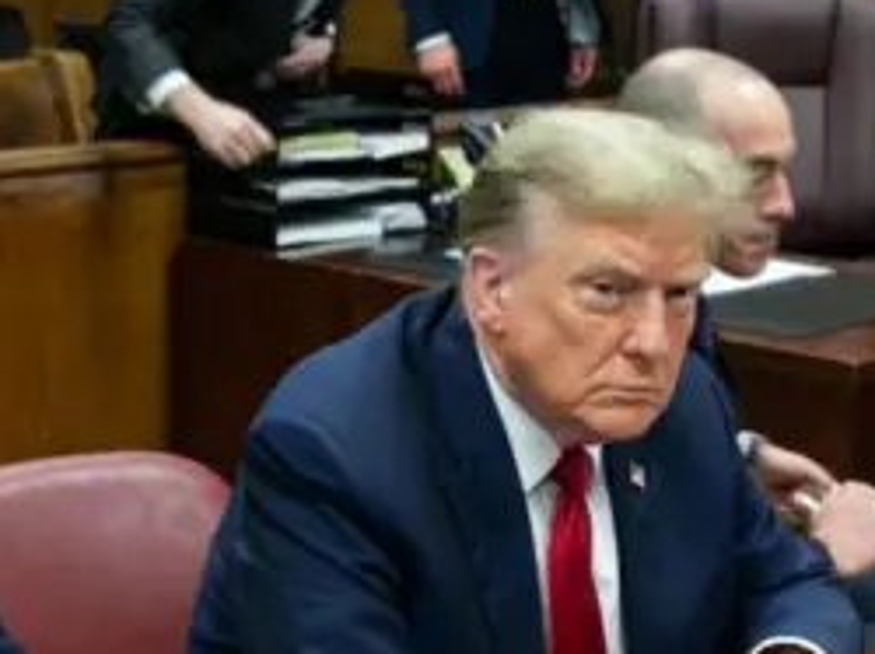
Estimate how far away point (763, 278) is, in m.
4.023
